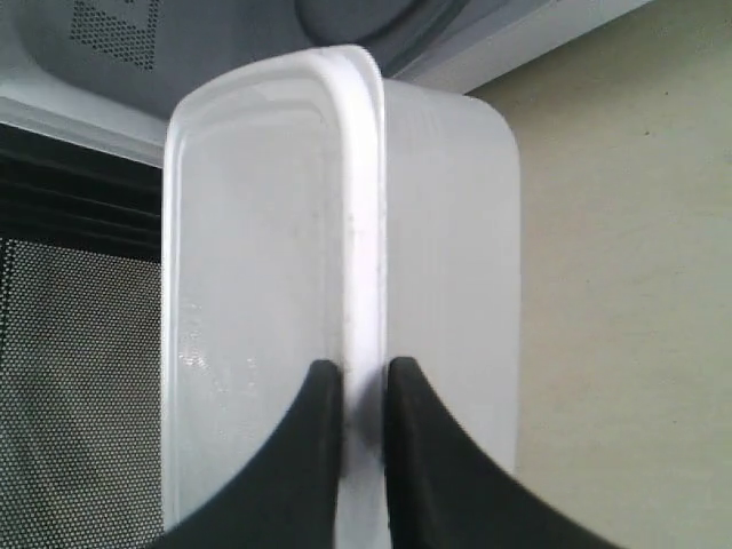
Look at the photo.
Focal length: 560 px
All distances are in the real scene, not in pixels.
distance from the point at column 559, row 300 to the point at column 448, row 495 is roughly 22.7 centimetres
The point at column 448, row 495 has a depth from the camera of 6.9 centimetres.
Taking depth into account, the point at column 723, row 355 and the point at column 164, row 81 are 36.3 centimetres apart.
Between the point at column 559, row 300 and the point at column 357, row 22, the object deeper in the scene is the point at column 357, row 22.
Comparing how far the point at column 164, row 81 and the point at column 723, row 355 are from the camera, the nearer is the point at column 723, row 355.
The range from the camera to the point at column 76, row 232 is 35.8 centimetres.
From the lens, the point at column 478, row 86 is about 32.2 centimetres away.
